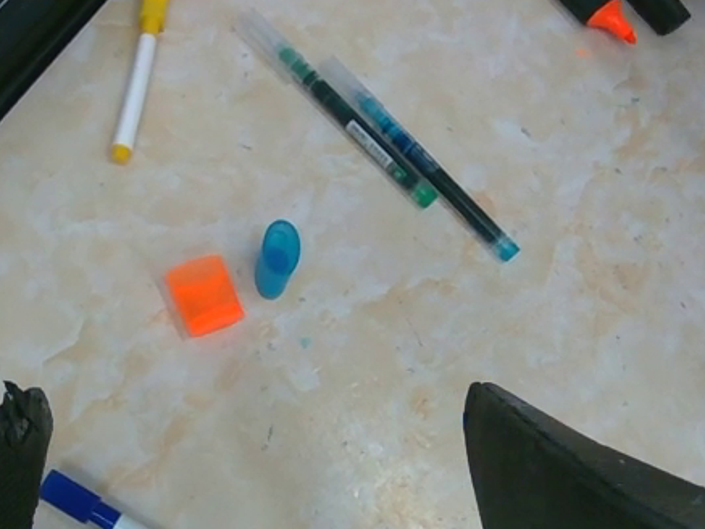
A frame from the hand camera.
Question: Need depth of the surface at x=589, y=442 from the camera. Use cm.
Answer: approx. 11.2 cm

Question: Order the surface at x=68, y=386 and the surface at x=641, y=86 by distance to the camera: which is closest?
Answer: the surface at x=68, y=386

Question: For this image, determine the depth of the surface at x=415, y=205. Use cm.
Answer: approx. 36.6 cm

Question: Identify whichever of the surface at x=591, y=210 and the surface at x=688, y=20 lies farther from the camera.
Answer: the surface at x=688, y=20

